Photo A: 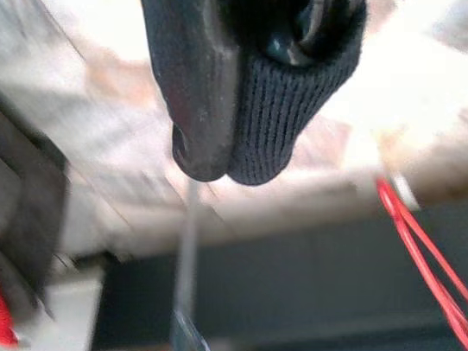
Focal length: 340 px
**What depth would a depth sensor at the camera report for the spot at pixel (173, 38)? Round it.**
0.09 metres, roughly.

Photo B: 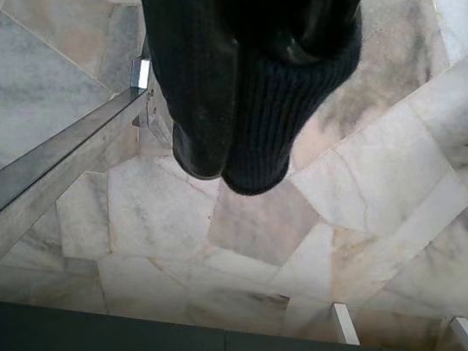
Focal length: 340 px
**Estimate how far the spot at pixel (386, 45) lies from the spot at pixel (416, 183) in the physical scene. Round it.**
They're about 0.34 metres apart.

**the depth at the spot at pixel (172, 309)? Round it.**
It's 1.00 metres away.

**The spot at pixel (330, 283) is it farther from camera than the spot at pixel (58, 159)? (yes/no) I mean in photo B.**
Yes

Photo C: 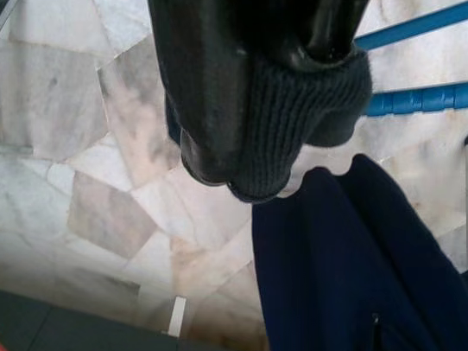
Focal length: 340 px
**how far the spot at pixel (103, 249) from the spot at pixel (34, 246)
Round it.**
Estimated: 0.23 metres.

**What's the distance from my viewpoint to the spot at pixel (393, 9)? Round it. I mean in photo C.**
Maybe 0.70 metres.

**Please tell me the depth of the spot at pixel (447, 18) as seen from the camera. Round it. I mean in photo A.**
Estimated at 0.85 metres.

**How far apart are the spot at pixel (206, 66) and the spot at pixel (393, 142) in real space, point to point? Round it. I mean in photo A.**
Straight line: 1.19 metres.

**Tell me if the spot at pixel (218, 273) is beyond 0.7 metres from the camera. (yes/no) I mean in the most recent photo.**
Yes

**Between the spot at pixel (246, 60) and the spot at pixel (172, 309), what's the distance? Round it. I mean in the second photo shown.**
Best guess: 1.03 metres.

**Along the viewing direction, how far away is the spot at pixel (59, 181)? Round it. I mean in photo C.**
Around 0.96 metres.

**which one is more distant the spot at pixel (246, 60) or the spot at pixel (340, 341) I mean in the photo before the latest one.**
The spot at pixel (340, 341) is further.

